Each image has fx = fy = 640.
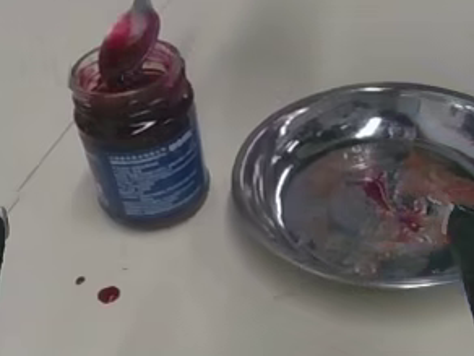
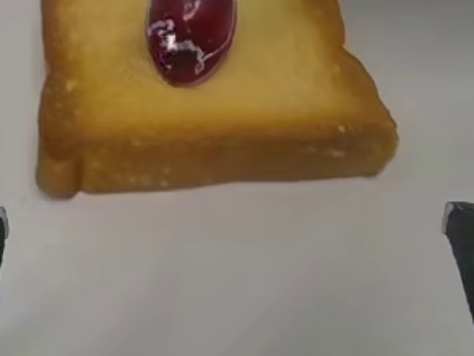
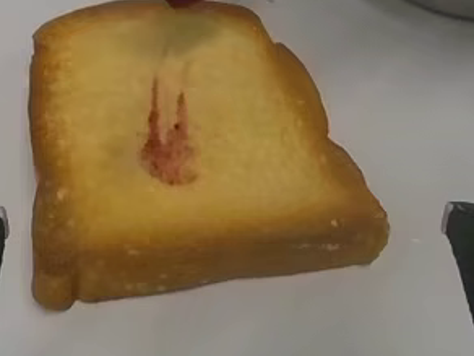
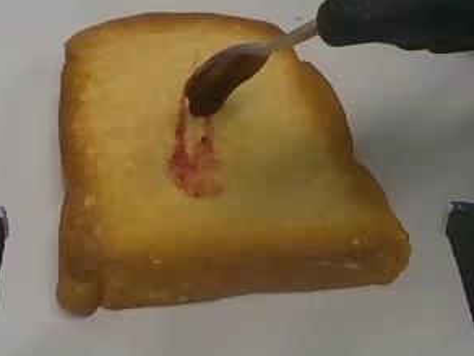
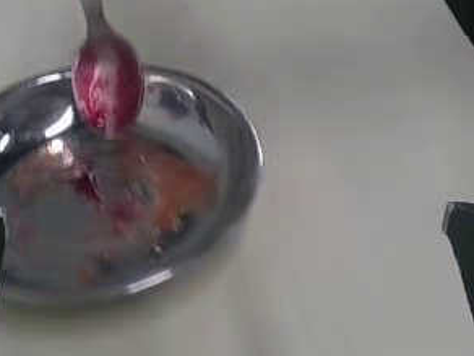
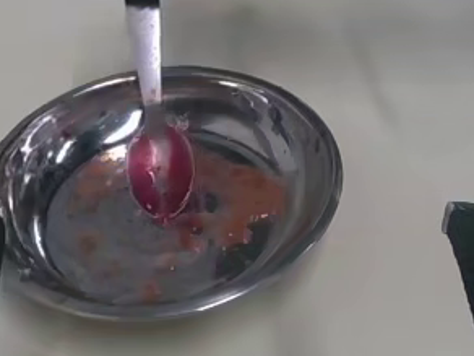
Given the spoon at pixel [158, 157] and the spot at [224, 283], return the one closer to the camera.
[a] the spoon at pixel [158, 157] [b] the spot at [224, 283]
b
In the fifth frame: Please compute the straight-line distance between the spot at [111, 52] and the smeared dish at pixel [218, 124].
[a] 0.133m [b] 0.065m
b
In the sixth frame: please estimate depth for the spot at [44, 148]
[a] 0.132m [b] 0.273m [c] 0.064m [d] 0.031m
b
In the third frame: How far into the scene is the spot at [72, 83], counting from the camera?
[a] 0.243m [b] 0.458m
a
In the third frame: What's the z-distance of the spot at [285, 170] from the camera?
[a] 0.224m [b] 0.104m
a
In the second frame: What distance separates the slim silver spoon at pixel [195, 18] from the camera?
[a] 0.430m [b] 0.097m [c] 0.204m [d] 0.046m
c
